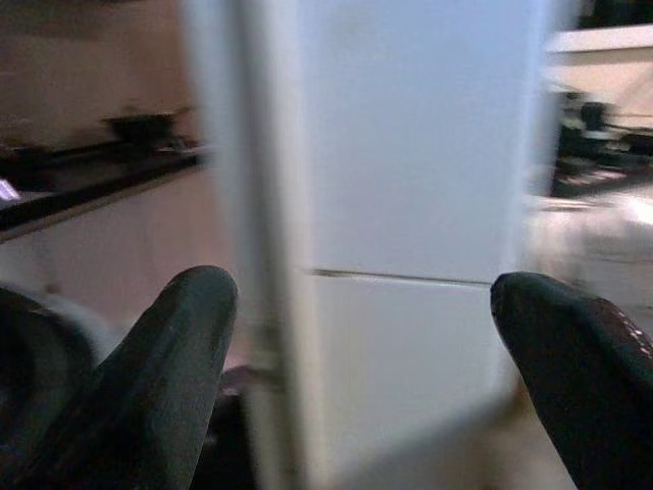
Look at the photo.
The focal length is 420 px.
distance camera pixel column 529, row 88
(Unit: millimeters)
216 millimeters or so.
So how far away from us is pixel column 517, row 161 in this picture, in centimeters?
About 23.1 centimeters.
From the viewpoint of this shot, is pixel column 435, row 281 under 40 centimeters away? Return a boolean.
true
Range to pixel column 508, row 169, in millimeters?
About 234 millimeters from the camera.
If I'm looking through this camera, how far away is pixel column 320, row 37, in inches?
9.1 inches or so.
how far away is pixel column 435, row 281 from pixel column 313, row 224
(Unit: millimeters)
Somewhere around 89 millimeters.
